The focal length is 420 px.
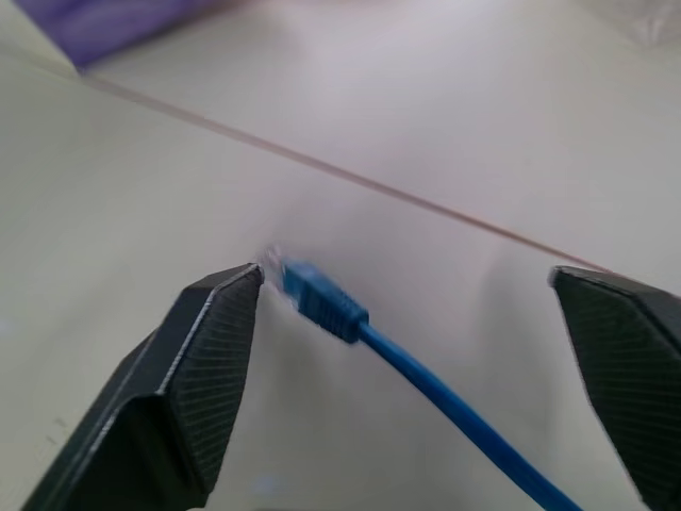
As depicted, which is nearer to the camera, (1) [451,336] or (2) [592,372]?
(2) [592,372]

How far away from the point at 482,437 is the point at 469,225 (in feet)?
0.243

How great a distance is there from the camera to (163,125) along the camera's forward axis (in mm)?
154

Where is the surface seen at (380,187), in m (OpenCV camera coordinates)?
(0.015, -0.023, 0.142)

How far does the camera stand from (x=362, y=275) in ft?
0.404

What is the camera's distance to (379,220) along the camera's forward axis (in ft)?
0.444

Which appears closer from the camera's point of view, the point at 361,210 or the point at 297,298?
the point at 297,298

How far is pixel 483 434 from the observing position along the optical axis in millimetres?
79

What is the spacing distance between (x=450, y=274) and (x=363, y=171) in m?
0.047

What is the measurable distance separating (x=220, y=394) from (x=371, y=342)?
0.033m

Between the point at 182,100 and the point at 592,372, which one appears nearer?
the point at 592,372

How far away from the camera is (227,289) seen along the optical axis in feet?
0.257

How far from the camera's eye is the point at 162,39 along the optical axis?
17.8cm

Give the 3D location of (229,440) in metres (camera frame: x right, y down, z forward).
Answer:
(-0.019, 0.034, 0.076)

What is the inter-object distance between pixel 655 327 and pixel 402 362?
0.043 metres

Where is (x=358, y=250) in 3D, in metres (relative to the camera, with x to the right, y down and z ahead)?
(0.007, -0.001, 0.128)

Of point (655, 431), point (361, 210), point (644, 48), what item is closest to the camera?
point (655, 431)

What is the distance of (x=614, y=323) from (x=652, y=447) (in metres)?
0.020

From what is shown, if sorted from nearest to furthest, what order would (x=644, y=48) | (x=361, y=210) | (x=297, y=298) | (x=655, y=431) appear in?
1. (x=655, y=431)
2. (x=297, y=298)
3. (x=361, y=210)
4. (x=644, y=48)

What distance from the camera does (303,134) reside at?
0.153 meters

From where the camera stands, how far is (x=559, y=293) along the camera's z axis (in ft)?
0.312

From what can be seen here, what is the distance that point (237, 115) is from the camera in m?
0.158
